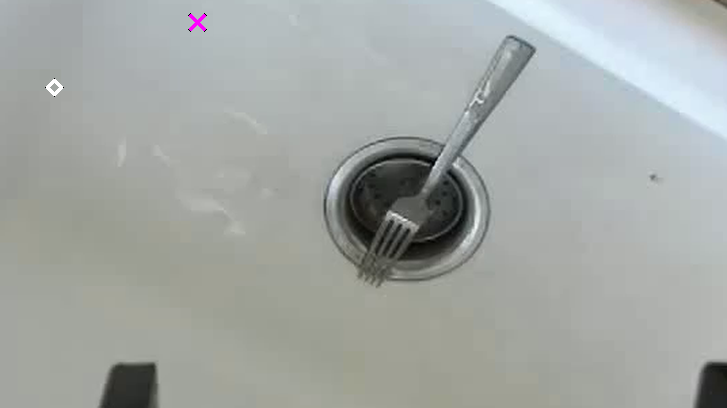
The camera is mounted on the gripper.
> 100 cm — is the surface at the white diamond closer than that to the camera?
Yes.
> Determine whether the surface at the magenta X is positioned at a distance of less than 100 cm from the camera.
Yes.
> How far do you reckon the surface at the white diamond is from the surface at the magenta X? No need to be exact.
Roughly 11 cm.
